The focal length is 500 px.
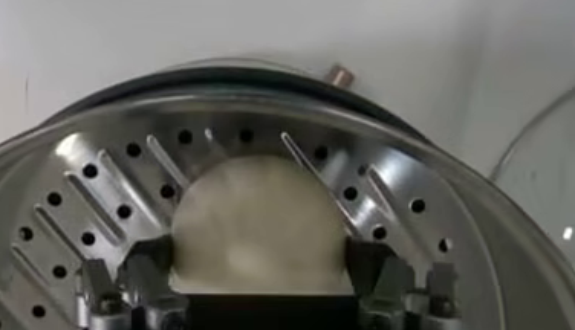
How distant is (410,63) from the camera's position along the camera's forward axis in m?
0.378

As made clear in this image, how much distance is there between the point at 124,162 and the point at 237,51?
0.527 ft

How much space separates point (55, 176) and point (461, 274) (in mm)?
203

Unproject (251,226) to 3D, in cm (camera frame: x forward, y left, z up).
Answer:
(22.2, 1.6, -2.7)

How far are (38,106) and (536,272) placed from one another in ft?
1.086

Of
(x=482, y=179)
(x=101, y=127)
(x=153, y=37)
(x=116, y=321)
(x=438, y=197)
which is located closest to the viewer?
(x=116, y=321)

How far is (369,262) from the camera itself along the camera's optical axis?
0.716 feet

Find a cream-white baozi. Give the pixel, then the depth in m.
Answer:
(253, 220), 0.223 m

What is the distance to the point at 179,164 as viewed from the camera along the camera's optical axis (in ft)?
0.763

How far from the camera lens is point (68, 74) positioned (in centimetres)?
35.2

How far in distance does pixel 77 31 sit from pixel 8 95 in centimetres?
7.3

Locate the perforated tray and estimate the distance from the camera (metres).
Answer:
(92, 190), 0.232 metres

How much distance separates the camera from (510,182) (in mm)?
409

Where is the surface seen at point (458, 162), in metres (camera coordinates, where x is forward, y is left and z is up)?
(0.166, -0.053, 0.001)

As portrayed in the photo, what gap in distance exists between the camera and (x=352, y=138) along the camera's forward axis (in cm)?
23.7

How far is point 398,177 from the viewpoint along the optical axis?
9.61 inches

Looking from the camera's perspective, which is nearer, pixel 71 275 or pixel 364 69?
pixel 71 275

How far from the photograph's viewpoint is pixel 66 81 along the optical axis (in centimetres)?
35.4

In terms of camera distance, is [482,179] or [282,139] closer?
[482,179]
